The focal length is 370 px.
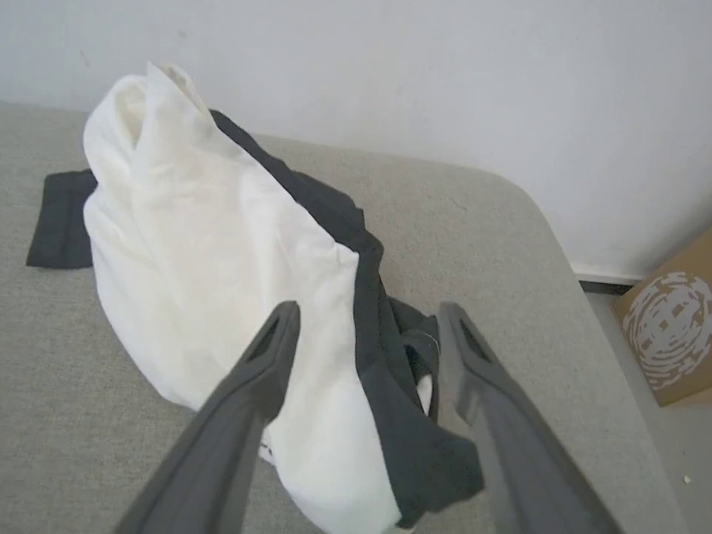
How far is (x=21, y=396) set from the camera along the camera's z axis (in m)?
0.196

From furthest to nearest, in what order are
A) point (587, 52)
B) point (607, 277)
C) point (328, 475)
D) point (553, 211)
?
point (607, 277), point (553, 211), point (587, 52), point (328, 475)

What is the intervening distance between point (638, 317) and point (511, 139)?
0.505 meters

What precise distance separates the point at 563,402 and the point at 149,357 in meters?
0.278

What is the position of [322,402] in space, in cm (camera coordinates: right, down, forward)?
(-1.6, 6.4, 17.5)

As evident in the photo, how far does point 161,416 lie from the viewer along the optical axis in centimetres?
20.3

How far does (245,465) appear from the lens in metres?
0.071

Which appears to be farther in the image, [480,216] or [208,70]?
[208,70]

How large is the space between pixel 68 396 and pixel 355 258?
0.173m

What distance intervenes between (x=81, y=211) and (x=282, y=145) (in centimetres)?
19.6

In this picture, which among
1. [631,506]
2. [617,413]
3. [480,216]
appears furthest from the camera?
[480,216]

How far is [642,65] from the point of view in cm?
43.7

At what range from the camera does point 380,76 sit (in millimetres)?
459

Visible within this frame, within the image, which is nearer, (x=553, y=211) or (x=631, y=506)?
(x=631, y=506)

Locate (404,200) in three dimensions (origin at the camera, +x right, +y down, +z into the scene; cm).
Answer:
(4.8, -6.7, 36.7)

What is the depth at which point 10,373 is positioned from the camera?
0.201 metres

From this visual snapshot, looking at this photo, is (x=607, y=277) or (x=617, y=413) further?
(x=607, y=277)

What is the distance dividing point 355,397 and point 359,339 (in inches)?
1.15

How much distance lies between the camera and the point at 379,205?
35.1 cm

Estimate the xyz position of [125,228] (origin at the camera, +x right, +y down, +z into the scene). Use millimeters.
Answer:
(-134, -23, 215)

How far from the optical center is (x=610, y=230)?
679 millimetres

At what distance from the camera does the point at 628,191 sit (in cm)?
60.4

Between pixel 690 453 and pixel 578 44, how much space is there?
0.739m
